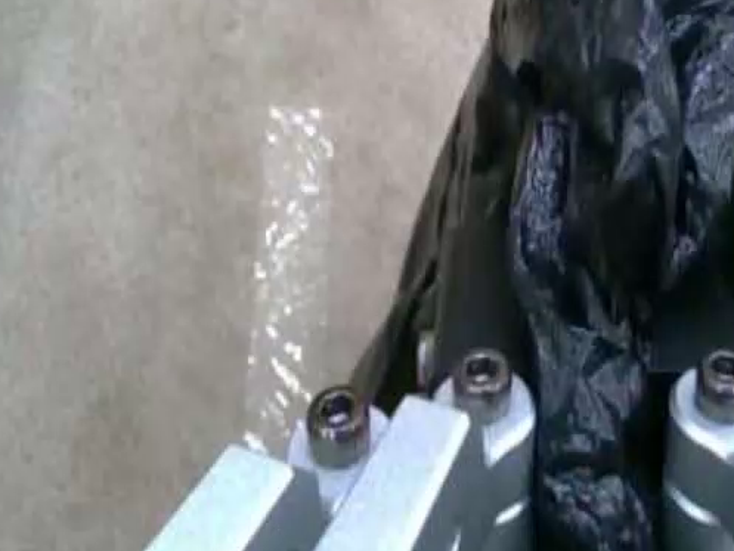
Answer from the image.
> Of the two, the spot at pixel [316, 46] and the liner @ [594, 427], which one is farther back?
The spot at pixel [316, 46].
